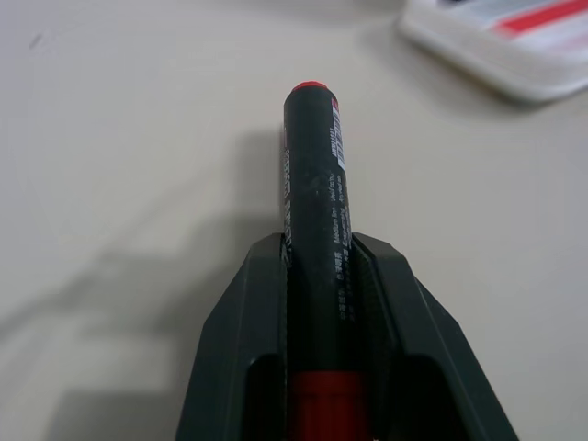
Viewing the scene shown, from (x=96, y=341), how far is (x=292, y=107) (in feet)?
0.293

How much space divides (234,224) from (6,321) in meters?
0.068

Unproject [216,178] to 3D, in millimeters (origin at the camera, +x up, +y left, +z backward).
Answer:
(15, 27, -129)

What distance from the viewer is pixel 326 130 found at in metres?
0.111

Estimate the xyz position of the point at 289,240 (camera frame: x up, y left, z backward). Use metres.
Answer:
(-0.005, 0.001, -0.093)

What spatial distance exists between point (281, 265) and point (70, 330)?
0.215 ft

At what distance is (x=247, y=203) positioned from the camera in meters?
0.124

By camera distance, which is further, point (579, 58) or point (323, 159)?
point (579, 58)

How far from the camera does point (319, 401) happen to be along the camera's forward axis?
0.070 m

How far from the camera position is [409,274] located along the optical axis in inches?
2.80

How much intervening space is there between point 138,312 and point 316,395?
57mm

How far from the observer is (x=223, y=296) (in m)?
0.068

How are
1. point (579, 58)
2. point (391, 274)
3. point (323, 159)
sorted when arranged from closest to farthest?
point (391, 274) → point (323, 159) → point (579, 58)

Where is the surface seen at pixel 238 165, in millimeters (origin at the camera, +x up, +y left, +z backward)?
(21, 20, -133)

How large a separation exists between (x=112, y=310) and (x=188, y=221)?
0.115ft

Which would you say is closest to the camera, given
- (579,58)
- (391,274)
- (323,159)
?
(391,274)

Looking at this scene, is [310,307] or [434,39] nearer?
[310,307]

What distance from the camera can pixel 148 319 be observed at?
99 millimetres

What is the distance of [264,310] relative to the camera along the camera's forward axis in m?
0.064

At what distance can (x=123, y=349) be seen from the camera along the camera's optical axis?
0.310 ft

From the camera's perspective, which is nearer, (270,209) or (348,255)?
(348,255)

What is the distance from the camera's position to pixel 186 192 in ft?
0.412
